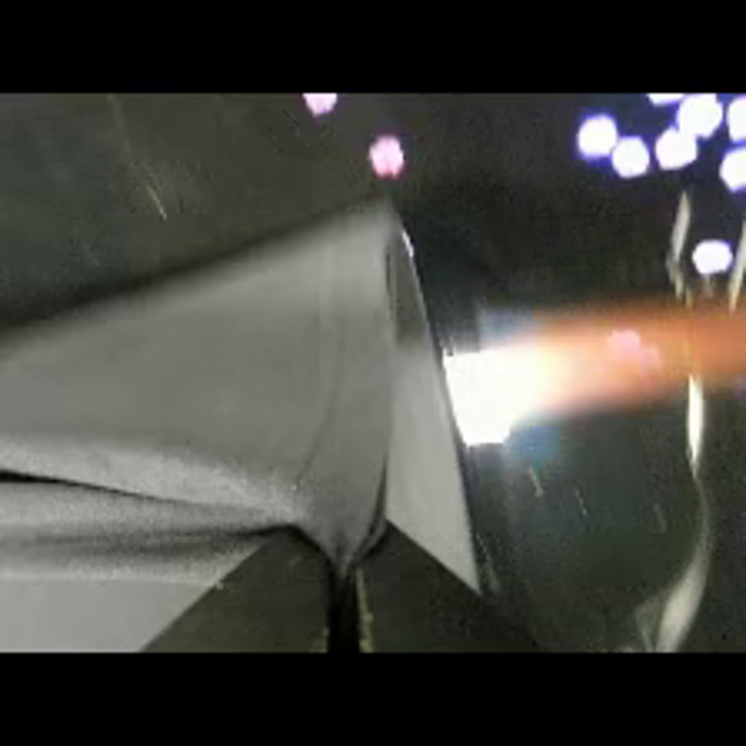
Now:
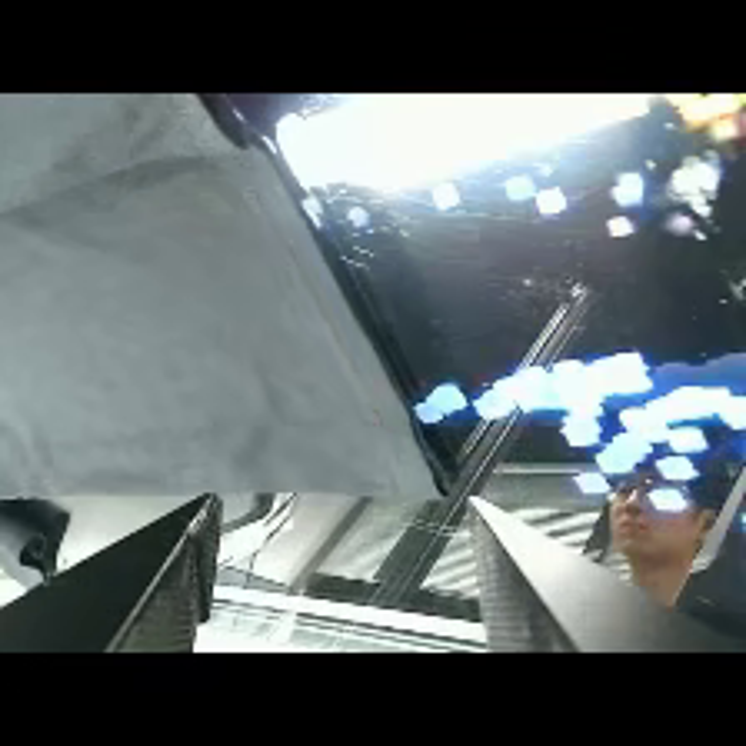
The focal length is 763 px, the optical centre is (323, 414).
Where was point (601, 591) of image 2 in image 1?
on the gripper
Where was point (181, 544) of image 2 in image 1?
on the gripper
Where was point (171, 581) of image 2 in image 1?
on the gripper
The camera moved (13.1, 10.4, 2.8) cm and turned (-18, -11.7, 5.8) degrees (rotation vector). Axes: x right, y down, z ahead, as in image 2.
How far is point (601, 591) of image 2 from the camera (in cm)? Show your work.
Match in image 1: it moves with the camera, so can't triangulate
Estimated depth ~ 11.7 cm
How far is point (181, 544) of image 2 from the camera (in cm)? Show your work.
Match in image 1: it moves with the camera, so can't triangulate
Estimated depth ~ 13.6 cm
